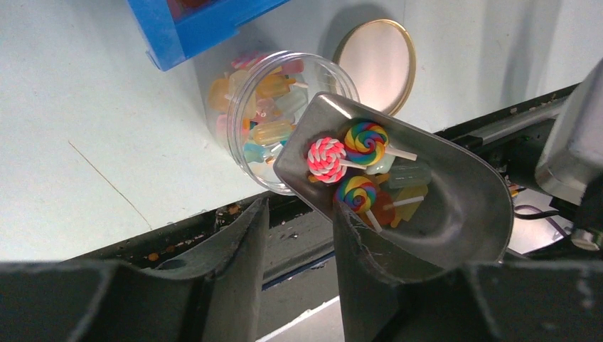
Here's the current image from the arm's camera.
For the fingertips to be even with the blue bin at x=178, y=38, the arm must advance 4 cm.
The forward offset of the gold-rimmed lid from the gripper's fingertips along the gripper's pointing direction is 15 cm.
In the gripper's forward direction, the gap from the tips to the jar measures 8 cm.
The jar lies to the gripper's left.
